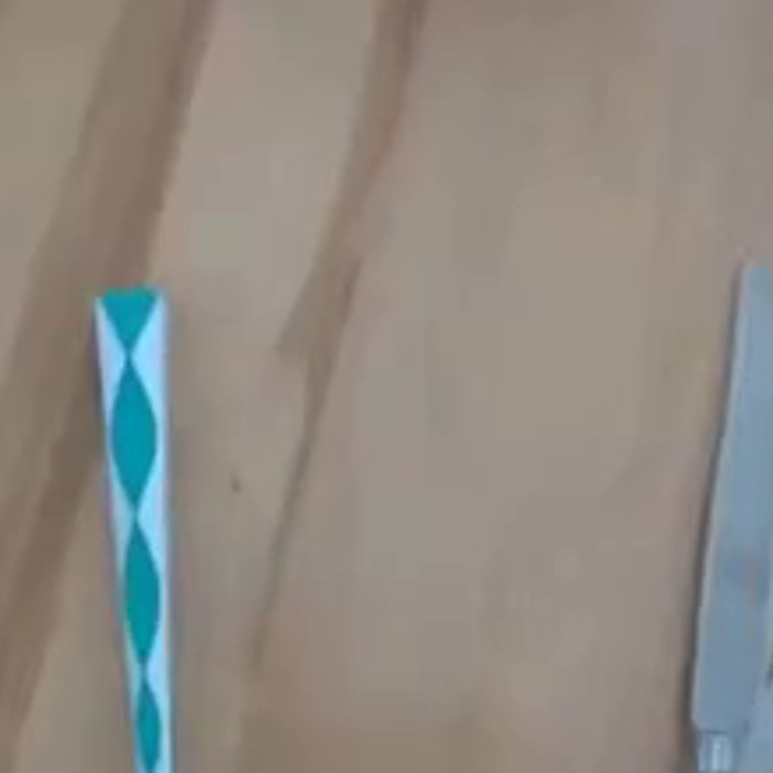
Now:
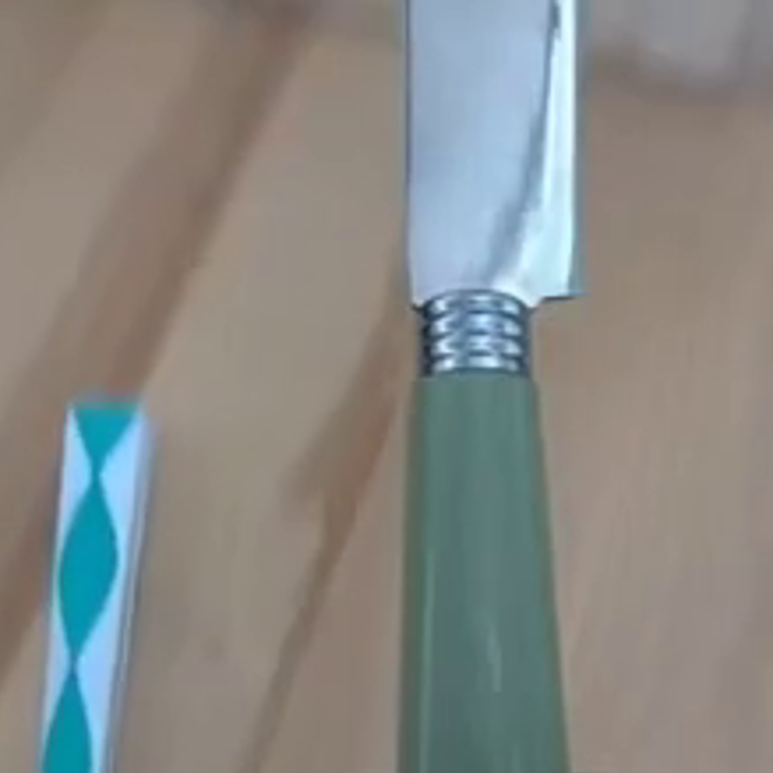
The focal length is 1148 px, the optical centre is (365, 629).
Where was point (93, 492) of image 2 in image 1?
[128, 373]
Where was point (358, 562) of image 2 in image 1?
[341, 408]
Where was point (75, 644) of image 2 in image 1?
[133, 499]
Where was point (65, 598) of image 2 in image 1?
[119, 462]
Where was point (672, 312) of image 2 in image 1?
[588, 156]
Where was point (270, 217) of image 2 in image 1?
[235, 83]
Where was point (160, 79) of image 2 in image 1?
out of view
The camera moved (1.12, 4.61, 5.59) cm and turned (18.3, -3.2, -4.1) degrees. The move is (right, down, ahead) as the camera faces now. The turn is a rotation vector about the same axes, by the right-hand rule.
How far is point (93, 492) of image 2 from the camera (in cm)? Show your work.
Match in image 1: (128, 373)
Lens distortion: small
Without the rotation = (128, 373) rotated by (-18.3, 3.2, 4.1) degrees = (204, 731)
Disparity in y = 731 - 492 = 239 px
Pixels from centre = 731 - 629 = 102 px
Depth = (focal length * move down - pixels from centre * move ahead) / disparity = (1148 * 4.61 - 102 * 5.59) / 239 = (5292.28 - 570.18) / 239 = 4722.1 / 239 = 19.8 cm
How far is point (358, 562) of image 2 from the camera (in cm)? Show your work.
Match in image 1: (341, 408)
Lens distortion: small
Without the rotation = (341, 408) rotated by (-18.3, 3.2, 4.1) degrees = (408, 779)
Disparity in y = 779 - 562 = 217 px
Pixels from centre = 779 - 629 = 150 px
Depth = (focal length * move down - pixels from centre * move ahead) / disparity = (1148 * 4.61 - 150 * 5.59) / 217 = (5292.28 - 838.5) / 217 = 4453.78 / 217 = 20.5 cm
